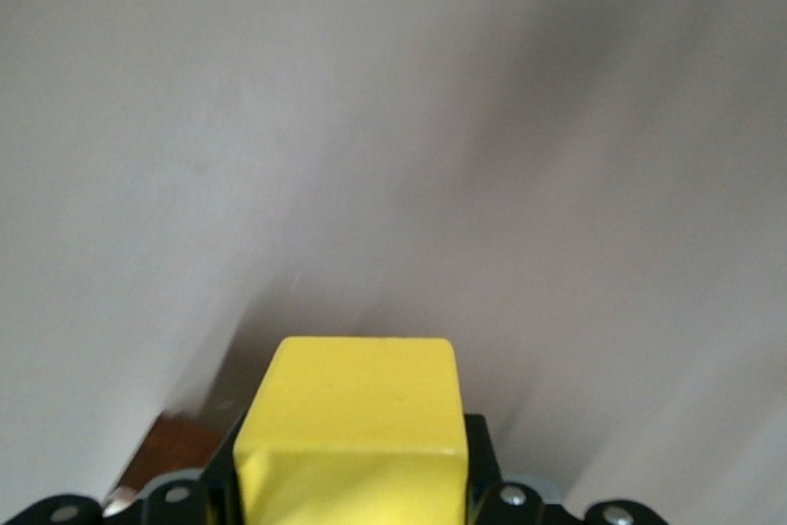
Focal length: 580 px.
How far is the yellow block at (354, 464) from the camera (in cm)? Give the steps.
Actual span ≈ 4.9 cm
Edge pixels: (237, 464), (466, 464)
Span in pixels = 466 − 237 = 229 px
Distance = focal length × actual span / span in pixels = 580 × 4.9 / 229 = 12.4 cm
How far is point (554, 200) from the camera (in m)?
0.47
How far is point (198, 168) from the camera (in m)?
0.46
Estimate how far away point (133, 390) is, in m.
0.52
